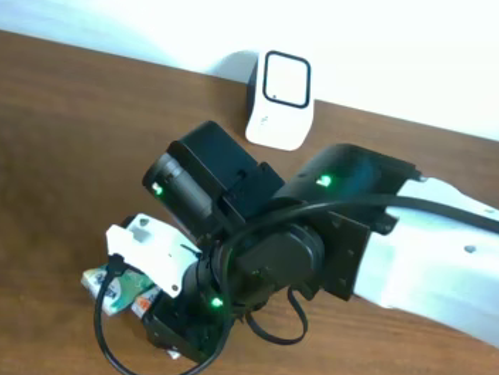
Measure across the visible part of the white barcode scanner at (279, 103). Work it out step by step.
Real size ≈ 13.6 cm
Edges: (276, 147), (283, 52)
Size in the image = sqrt((283 - 276)^2 + (147 - 52)^2) = 95 px
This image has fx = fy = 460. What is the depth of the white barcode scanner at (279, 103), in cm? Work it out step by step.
Depth = focal length * real size / size in the image = 460 * 13.6 / 95 = 65.9 cm
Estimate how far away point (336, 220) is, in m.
0.25
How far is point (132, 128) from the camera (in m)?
0.64
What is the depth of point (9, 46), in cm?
66.2
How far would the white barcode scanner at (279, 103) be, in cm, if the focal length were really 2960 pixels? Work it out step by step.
Depth = focal length * real size / size in the image = 2960 * 13.6 / 95 = 423.7 cm
